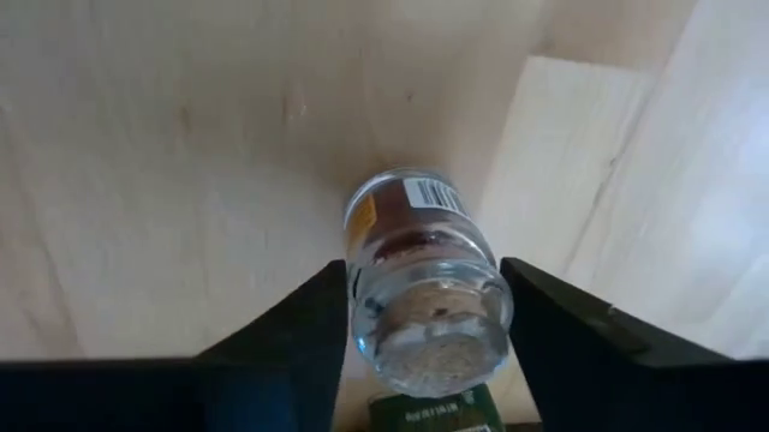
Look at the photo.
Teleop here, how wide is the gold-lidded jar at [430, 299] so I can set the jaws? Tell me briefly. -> 35 millimeters or so.
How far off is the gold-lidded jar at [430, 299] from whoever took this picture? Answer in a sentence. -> Its depth is about 78 millimeters.
